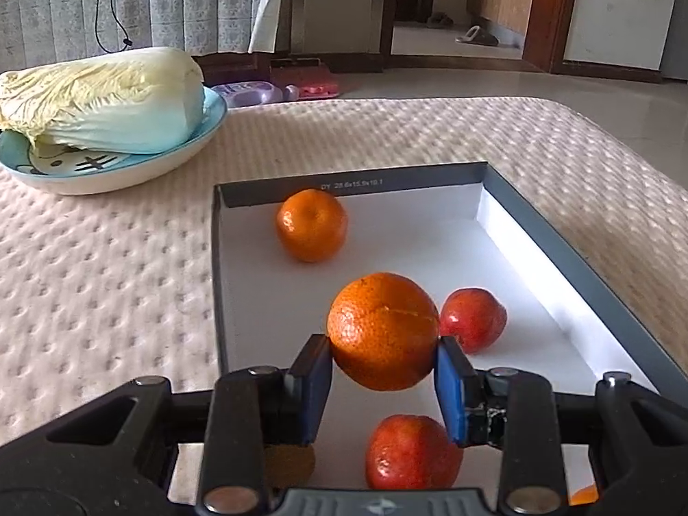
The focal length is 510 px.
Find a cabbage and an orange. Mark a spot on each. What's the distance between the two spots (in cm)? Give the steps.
Cabbage: at (139, 100), depth ≈ 33.7 cm
Orange: at (383, 323), depth ≈ 14.2 cm
Offset in the image plane ≈ 21.5 cm
Depth offset = 33.7 - 14.2 = 19.5 cm
Distance = √(offset in the image plane² + depth offset²) = √(21.5² + 19.5²) = 29.0 cm
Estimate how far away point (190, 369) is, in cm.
21.9
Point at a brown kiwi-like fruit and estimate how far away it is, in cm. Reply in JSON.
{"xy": [288, 464], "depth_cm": 16.7}
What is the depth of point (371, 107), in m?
0.52
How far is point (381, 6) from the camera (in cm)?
205.3
